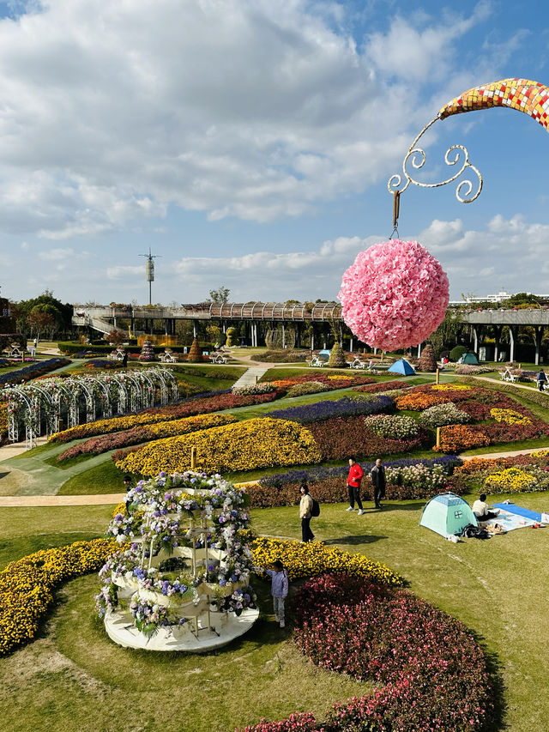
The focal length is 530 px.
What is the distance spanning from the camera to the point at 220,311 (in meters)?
71.4

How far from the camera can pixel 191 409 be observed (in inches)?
1139

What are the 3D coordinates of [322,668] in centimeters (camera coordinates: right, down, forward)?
(69, 438, 768)

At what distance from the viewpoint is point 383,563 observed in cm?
1112

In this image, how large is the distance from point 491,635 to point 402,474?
9.02 metres

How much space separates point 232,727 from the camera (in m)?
6.50

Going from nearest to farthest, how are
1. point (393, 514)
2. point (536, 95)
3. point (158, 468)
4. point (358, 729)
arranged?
point (536, 95)
point (358, 729)
point (393, 514)
point (158, 468)

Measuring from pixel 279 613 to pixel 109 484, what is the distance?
1241 cm

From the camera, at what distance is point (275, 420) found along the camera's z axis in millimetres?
24344

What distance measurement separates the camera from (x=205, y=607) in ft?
28.2

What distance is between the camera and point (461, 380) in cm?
3500

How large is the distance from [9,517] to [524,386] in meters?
31.0

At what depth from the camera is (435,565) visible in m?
11.2

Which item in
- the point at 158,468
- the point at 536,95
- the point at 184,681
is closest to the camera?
the point at 536,95

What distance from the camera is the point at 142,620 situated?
809cm

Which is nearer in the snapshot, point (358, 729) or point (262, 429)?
point (358, 729)

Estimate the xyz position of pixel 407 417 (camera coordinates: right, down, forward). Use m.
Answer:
(6.13, 2.38, 24.53)

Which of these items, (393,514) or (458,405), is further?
(458,405)

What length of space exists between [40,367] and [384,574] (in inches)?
1513

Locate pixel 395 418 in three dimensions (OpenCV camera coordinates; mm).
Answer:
(5519, 2396, 24281)

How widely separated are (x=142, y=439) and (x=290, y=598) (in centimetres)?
1489

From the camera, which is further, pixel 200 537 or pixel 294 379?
pixel 294 379

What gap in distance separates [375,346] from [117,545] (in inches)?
357
